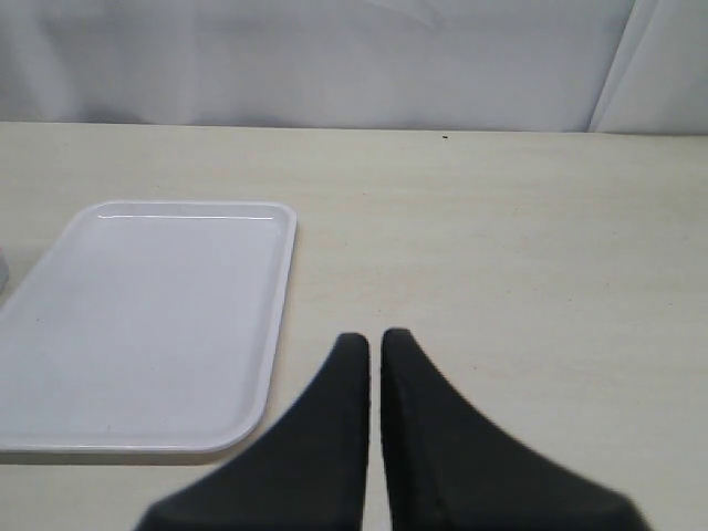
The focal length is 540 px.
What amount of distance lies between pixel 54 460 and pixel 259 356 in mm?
129

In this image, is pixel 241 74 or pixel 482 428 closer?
pixel 482 428

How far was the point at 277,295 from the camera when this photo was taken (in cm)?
41.1

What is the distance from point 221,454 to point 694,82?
2.100ft

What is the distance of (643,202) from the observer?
0.55 metres

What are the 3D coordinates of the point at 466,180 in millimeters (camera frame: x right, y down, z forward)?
(121, -69, 580)

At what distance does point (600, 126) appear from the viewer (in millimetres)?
673

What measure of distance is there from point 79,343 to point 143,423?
0.09 metres

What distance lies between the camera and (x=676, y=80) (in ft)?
2.06

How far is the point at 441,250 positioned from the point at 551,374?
14.8 cm

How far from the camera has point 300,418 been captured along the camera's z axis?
0.08 m

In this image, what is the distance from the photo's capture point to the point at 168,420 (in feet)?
1.08

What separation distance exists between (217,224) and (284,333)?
16.2 centimetres

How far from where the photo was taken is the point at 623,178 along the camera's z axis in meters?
0.59

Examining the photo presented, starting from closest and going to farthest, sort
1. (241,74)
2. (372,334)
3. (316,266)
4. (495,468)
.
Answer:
(495,468) → (372,334) → (316,266) → (241,74)

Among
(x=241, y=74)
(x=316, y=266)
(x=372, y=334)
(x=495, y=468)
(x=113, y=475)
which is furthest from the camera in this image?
(x=241, y=74)

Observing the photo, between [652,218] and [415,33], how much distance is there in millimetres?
316

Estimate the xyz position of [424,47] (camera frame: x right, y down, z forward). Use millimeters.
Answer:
(81, -226, 624)

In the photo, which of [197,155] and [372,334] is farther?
[197,155]

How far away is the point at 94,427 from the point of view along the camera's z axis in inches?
12.79

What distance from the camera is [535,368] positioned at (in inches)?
14.34

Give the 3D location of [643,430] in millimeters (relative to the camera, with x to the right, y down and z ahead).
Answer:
(172, 110, 327)

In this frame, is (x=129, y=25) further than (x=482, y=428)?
Yes
